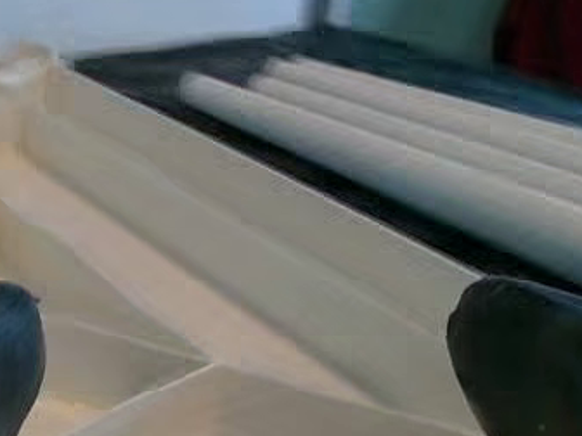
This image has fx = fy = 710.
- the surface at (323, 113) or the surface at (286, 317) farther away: the surface at (323, 113)
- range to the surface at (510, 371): 9.0 cm
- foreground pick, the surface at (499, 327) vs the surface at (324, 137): the surface at (499, 327)
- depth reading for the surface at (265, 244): 29.3 cm
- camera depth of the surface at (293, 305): 26.6 cm
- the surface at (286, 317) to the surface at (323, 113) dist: 24.6 cm
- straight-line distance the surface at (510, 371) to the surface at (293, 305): 17.8 cm
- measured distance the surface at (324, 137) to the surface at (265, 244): 14.9 cm
